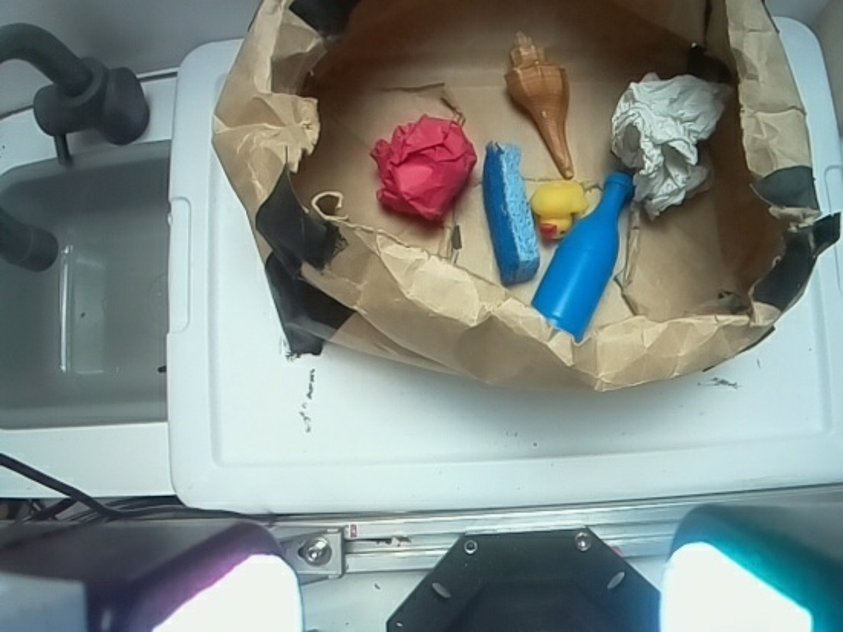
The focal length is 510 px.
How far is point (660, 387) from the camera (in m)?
0.28
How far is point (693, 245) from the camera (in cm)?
28.2
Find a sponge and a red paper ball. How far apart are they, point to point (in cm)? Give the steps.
Sponge: pixel (513, 211), depth ≈ 26.9 cm
Red paper ball: pixel (426, 166), depth ≈ 25.3 cm
Difference in the image plane ≈ 4.9 cm
Depth difference = 26.9 - 25.3 = 1.6 cm
Straight-line distance = √(difference in the image plane² + depth difference²) = √(4.9² + 1.6²) = 5.2 cm
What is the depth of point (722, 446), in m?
0.28
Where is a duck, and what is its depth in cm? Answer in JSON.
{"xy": [556, 202], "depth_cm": 27.5}
